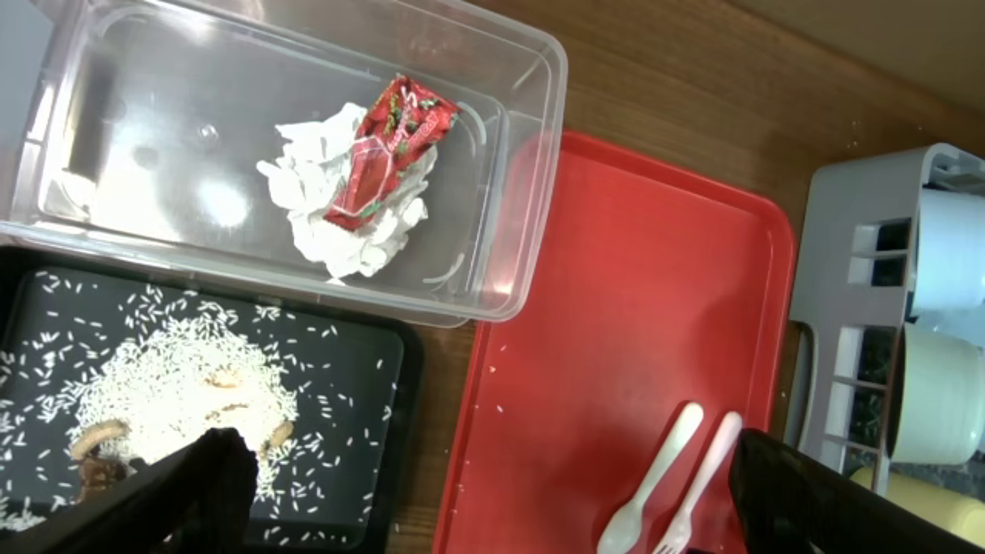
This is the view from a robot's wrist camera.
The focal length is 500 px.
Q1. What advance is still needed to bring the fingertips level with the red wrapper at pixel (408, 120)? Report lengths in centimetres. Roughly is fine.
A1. 31 cm

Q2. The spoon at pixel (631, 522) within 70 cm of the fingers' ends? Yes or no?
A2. yes

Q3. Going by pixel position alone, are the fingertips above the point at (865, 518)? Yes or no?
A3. yes

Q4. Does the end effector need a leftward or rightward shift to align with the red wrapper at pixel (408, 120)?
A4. left

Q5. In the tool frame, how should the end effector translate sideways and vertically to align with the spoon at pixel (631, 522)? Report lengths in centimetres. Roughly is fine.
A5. right: 12 cm; down: 30 cm

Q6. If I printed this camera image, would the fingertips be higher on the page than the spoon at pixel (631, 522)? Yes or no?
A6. yes

